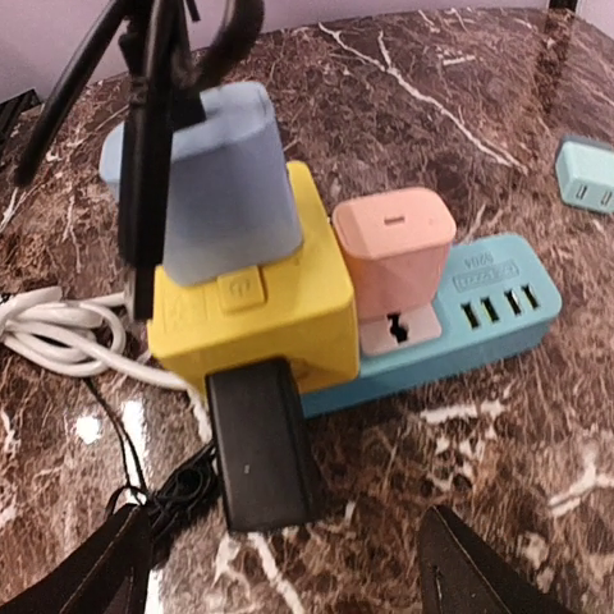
Query: Suppose someone at the camera is told the pink charger is rightward of the pale blue adapter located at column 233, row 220. Were they told the truth?
Result: yes
Query: Seen from the camera, would moving leftward make the gripper's sideways miss of the teal power strip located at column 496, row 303 worse?
Result: yes
Query: Suppose the teal power strip and the pale blue adapter were shifted, keeping their distances from the camera, so it looked straight through both. Which would be in front, the teal power strip or the pale blue adapter?
Result: the pale blue adapter
Query: Would shifting the teal power strip a little to the left in the picture bring it closer to the pink charger there?
Result: yes
Query: If this scene were split into depth-ordered layers for compositing, would the layer for the pale blue adapter sit below the layer for the teal power strip?
Result: no
